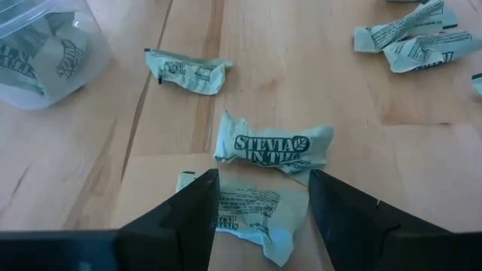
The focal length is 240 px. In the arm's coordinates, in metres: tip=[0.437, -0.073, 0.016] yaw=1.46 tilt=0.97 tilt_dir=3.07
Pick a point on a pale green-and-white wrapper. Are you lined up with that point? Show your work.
Pale green-and-white wrapper: at (291, 151)
Going straight down, the gripper lands at: (265, 183)
Offset right in the image ≈ 0.012 m
Offset up in the image ≈ 0.008 m
Image right, in the arm's axes = (cos(yaw), sin(yaw)) = (cos(1.46), sin(1.46)) = (0.111, 0.994)
Image up, in the arm's axes = (-sin(yaw), cos(yaw)) = (-0.994, 0.111)
Move = offset right × image right + offset up × image up = 0.012 × (0.111, 0.994) + 0.008 × (-0.994, 0.111) = (-0.007, 0.013) m
Goal = tip + move = (0.437, -0.073) + (-0.007, 0.013) = (0.430, -0.060) m
Length of the move = √((-0.007)² + 0.013²) = 0.015 m
Lined up (within 0.02 m)? 0.015 < 0.02, so yes
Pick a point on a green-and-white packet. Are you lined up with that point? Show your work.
Green-and-white packet: at (198, 74)
Going straight down, the gripper lands at: (265, 183)
Offset right in the image ≈ -0.035 m
Offset up in the image ≈ 0.064 m
Image right, in the arm's axes = (cos(yaw), sin(yaw)) = (cos(1.46), sin(1.46)) = (0.111, 0.994)
Image up, in the arm's axes = (-sin(yaw), cos(yaw)) = (-0.994, 0.111)
Move = offset right × image right + offset up × image up = -0.035 × (0.111, 0.994) + 0.064 × (-0.994, 0.111) = (-0.068, -0.028) m
Goal = tip + move = (0.437, -0.073) + (-0.068, -0.028) = (0.369, -0.101) m
Length of the move = √((-0.068)² + (-0.028)²) = 0.074 m
Lined up (within 0.02 m)? 0.074 ≥ 0.02, so no
